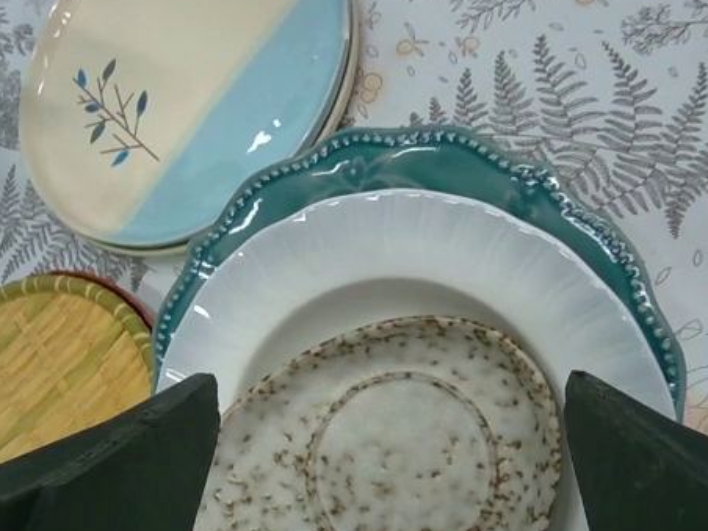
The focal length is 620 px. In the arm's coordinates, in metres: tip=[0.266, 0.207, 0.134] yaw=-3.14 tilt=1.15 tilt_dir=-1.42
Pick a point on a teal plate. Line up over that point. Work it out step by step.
Teal plate: pixel (439, 157)
Going straight down, the gripper lands at: (457, 413)
Error right in the picture ≈ -0.002 m
Error up in the picture ≈ 0.091 m
Picture right, in the arm's axes = (cos(yaw), sin(yaw)) = (cos(-3.14), sin(-3.14)) = (-1.000, -0.002)
Picture up, in the arm's axes = (-sin(yaw), cos(yaw)) = (0.002, -1.000)
Move = error right * picture right + error up * picture up = -0.002 * (-1.000, -0.002) + 0.091 * (0.002, -1.000) = (0.002, -0.091) m
Target = tip + move = (0.266, 0.207) + (0.002, -0.091) = (0.268, 0.116) m
Distance to move = sqrt(0.002^2 + (-0.091)^2) = 0.091 m
Already lined up (within 0.02 m)? 0.091 >= 0.02, so no
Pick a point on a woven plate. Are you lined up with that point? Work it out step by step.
Woven plate: pixel (46, 357)
Going straight down, the gripper lands at: (457, 413)
Error right in the picture ≈ -0.228 m
Error up in the picture ≈ 0.035 m
Picture right, in the arm's axes = (cos(yaw), sin(yaw)) = (cos(-3.14), sin(-3.14)) = (-1.000, -0.002)
Picture up, in the arm's axes = (-sin(yaw), cos(yaw)) = (0.002, -1.000)
Move = error right * picture right + error up * picture up = -0.228 * (-1.000, -0.002) + 0.035 * (0.002, -1.000) = (0.228, -0.035) m
Target = tip + move = (0.266, 0.207) + (0.228, -0.035) = (0.494, 0.172) m
Distance to move = sqrt(0.228^2 + (-0.035)^2) = 0.231 m
Lined up (within 0.02 m)? 0.231 >= 0.02, so no
